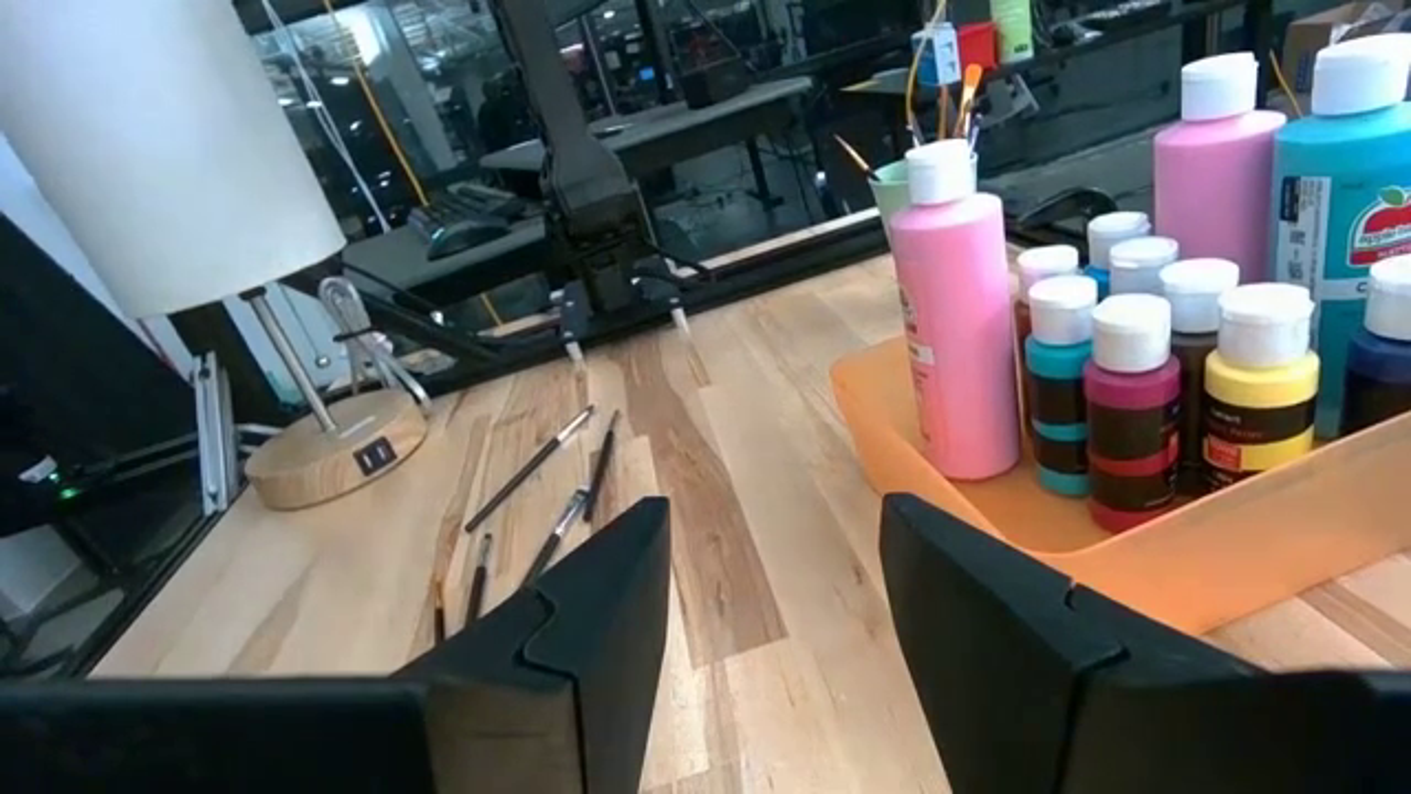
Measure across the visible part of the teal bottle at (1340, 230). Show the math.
Physical span ≈ 14.0 cm
Endpoints: (1340, 45), (1340, 411)
Apparent span = 411 − 45 = 366 px
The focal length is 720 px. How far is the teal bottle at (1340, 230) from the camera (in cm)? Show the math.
Distance from the camera = focal length × physical span / apparent span = 720 × 14.0 / 366 = 27.5 cm
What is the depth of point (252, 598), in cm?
45.6
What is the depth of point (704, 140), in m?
1.125
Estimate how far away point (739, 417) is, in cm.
49.6
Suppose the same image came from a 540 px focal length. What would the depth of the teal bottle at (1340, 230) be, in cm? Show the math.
Distance from the camera = focal length × physical span / apparent span = 540 × 14.0 / 366 = 20.7 cm
